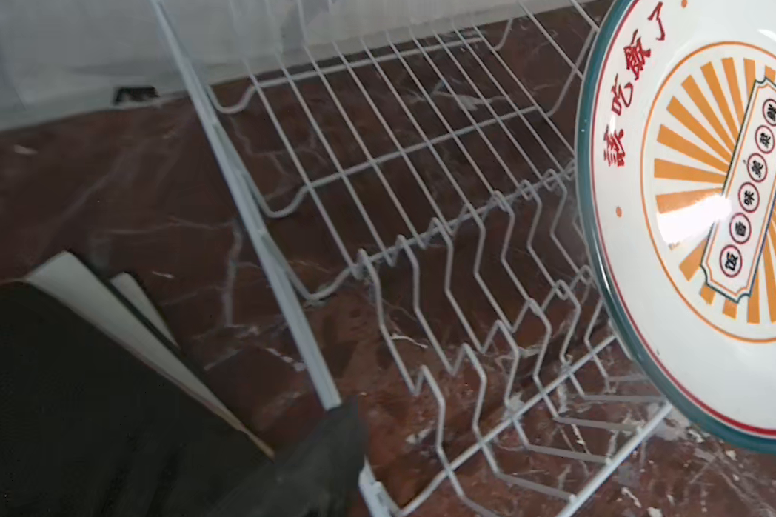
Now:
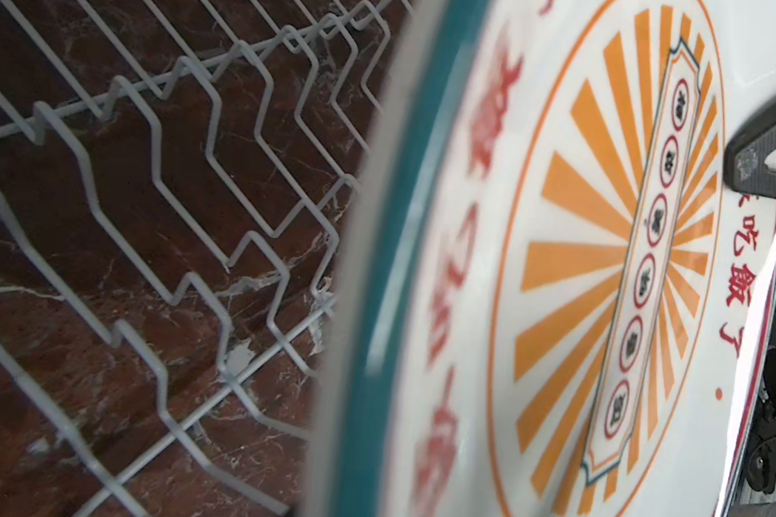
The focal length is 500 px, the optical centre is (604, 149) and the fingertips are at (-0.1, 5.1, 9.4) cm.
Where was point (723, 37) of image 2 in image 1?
out of view
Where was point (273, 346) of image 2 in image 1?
[536, 395]
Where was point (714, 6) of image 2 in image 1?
out of view
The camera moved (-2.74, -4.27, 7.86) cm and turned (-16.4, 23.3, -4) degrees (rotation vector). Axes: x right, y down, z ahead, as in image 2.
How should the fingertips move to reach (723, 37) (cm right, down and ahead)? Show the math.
In image 1: out of view, so can't triangulate
Estimated depth ≈ 13.6 cm
Right of the camera ≈ 3.2 cm
Down from the camera ≈ -2.8 cm
From the fingertips = (right, down, depth) − fingertips = (3.2, -2.8, 13.6) − (-0.1, 5.1, 9.4) = (3.3, -7.9, 4.2) cm
Between the fingers? no
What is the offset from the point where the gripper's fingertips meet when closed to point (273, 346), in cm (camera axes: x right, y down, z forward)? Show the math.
In image 1: (536, 395)
Lens distortion: small
Corrected for the turn = (536, 395) rotated by (16.4, -23.3, 4) degrees = (307, 244)
Disparity in y = 244 − 346 = -102 px
Pixels from centre = 244 − 149 = 95 px
Depth = (focal length × move down − pixels from centre × move ahead) ÷ disparity = (500 × (-4.27) − 95 × 7.86) ÷ (-102) = (-2135 − 746.7) ÷ (-102) = -2881.7 ÷ (-102) = 28.3 cm
Right of the camera ≈ -18.8 cm
Down from the camera ≈ 10.4 cm
From the fingertips = (right, down, depth) − fingertips = (-18.8, 10.4, 28.3) − (-0.1, 5.1, 9.4) = (-18.7, 5.3, 18.9) cm
Between the fingers? no
